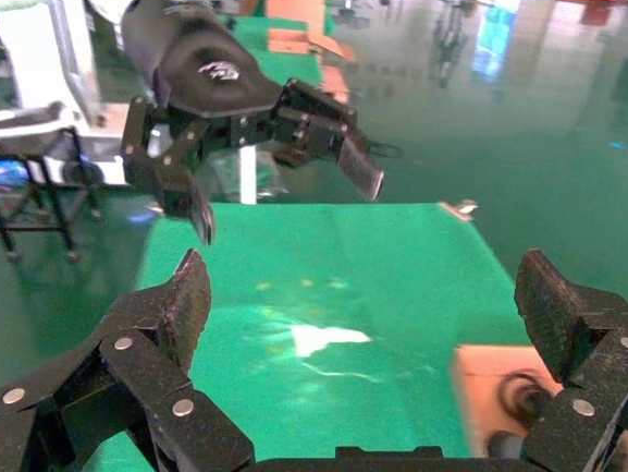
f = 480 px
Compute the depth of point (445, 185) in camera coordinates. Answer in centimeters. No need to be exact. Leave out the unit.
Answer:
237
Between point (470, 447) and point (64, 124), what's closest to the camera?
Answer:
point (470, 447)
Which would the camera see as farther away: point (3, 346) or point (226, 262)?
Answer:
point (3, 346)
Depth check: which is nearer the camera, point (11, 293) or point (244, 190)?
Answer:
point (11, 293)
